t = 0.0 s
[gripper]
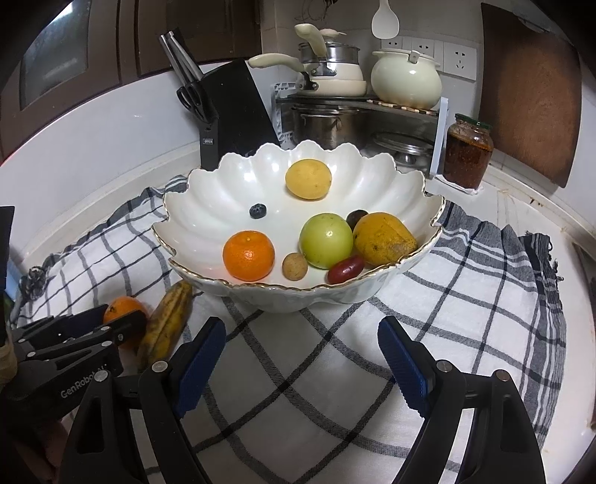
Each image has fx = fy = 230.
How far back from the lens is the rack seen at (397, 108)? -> Its depth is about 338 mm.
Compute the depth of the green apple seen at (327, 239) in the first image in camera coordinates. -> The depth is 187 mm.
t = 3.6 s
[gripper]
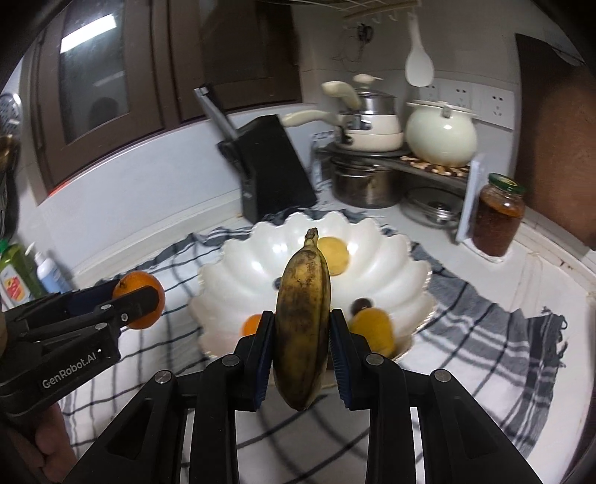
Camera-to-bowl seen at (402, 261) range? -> It's 285 mm away.
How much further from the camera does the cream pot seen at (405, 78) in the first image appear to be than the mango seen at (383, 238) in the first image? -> That's about 141 mm.
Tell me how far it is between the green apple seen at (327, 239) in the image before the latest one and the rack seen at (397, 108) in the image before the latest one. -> It's about 343 mm.
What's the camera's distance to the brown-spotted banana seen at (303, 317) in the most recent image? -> 106 mm from the camera.
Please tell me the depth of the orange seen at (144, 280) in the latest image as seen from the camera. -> Somewhere near 141 mm.
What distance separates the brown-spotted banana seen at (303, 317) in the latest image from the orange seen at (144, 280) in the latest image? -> That's roughly 123 mm.
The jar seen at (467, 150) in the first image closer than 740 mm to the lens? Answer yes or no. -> Yes.
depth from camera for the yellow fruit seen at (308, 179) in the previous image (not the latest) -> Roughly 271 mm.
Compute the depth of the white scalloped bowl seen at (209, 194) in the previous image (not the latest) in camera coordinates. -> Roughly 269 mm.
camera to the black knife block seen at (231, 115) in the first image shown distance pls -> The camera is 363 mm from the black knife block seen at (231, 115) in the first image shown.
